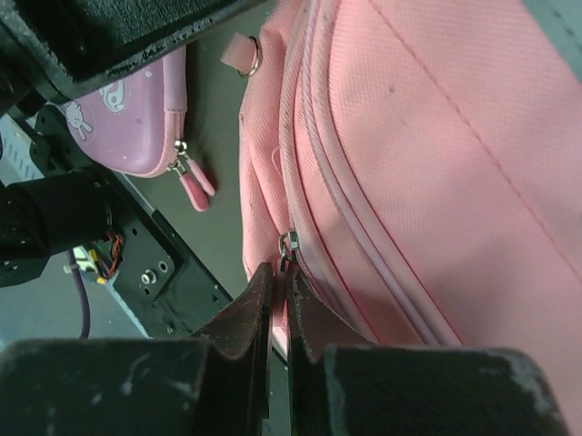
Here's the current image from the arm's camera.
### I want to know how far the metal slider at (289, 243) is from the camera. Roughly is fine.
~13 centimetres

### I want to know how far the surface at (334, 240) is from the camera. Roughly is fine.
~12 centimetres

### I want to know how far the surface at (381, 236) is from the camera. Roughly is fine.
~12 centimetres

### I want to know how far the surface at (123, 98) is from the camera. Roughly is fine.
~22 centimetres

